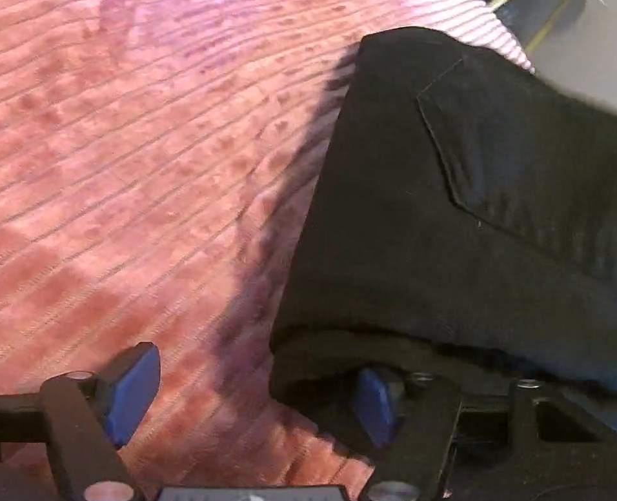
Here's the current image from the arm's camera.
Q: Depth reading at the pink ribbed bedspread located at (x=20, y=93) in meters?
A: 0.171
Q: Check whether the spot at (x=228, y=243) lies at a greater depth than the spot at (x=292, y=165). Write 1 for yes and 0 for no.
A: 0
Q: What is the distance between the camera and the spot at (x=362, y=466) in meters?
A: 0.197
